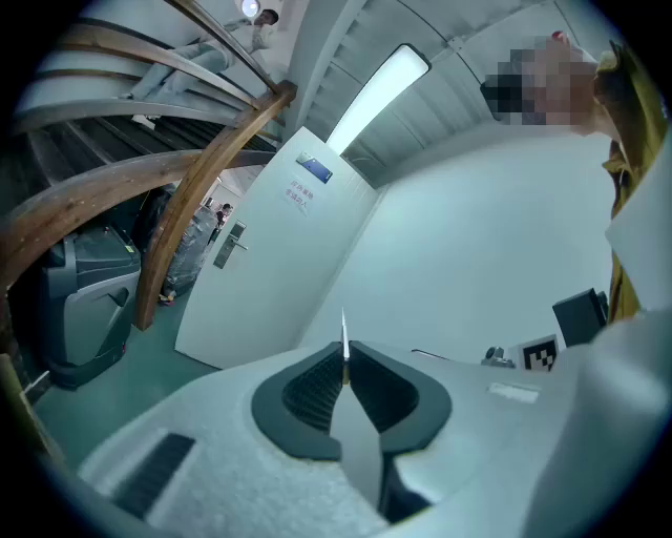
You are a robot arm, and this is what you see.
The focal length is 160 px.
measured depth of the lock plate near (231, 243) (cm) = 94.3
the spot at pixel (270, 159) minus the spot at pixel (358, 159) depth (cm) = 48.3
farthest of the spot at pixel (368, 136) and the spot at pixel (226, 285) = spot at pixel (368, 136)
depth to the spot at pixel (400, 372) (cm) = 6.5
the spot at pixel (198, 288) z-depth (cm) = 88.5
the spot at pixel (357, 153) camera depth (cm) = 163.3
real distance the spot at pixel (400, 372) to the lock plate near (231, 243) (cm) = 116.3
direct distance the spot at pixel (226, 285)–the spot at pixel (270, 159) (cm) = 218.0
